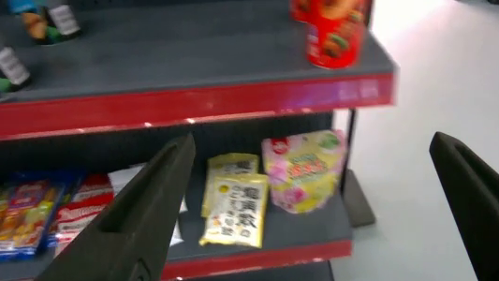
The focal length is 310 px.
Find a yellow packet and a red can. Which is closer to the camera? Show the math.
Yellow packet: at (239, 191), depth ≈ 74.9 cm
Red can: at (339, 0), depth ≈ 32.6 cm
Compare the depths: 32.6 < 74.9
Closer to the camera: red can
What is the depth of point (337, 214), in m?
0.735
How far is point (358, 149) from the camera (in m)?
1.600
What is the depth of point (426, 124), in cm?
176.7
